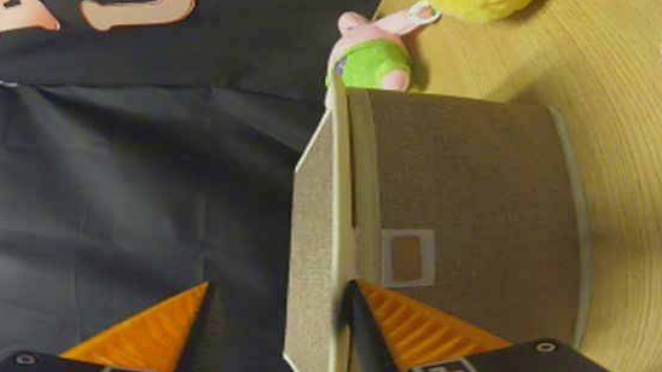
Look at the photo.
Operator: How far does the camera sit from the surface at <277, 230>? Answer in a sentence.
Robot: From the viewpoint of this photo, the surface at <277, 230> is 111.4 centimeters away.
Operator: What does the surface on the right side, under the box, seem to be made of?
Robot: Light-coloured wood
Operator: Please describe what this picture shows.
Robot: A gripper is at the edge of a brown fabric storage box with a pale trim, with a pink and green plush toy and part of a yellow object behind it.
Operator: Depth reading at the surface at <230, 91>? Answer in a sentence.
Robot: As far as I can tell, the surface at <230, 91> is 114.4 centimeters from the camera.
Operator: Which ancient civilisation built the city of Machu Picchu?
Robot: The Inca built Machu Picchu in the 15th century.
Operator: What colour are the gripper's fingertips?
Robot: Orange
